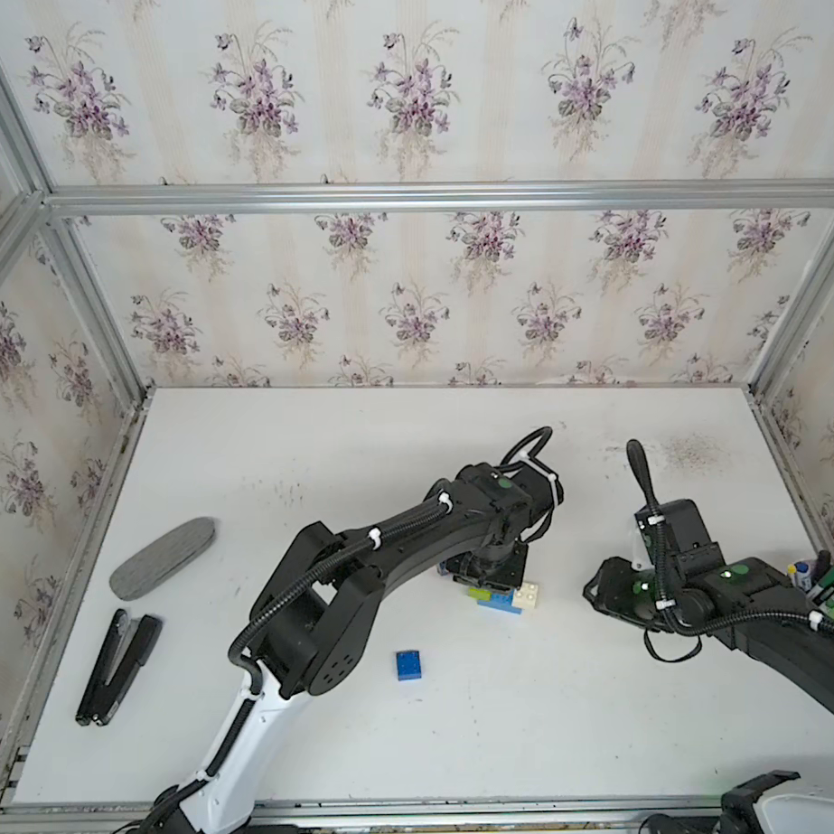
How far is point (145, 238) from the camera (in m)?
1.026
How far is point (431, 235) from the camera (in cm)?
104.1
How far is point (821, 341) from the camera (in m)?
1.117
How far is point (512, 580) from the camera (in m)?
0.840
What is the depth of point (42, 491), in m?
0.984
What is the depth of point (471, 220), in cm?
102.7
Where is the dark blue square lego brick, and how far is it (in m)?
(408, 660), 0.878 m
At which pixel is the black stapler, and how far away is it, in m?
(131, 642), 0.881 m
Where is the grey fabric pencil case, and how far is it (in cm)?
(153, 563), 94.6 cm
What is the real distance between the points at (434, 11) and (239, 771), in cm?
88.2
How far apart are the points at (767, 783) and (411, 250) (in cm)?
85.3
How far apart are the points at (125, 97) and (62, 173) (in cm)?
15.3
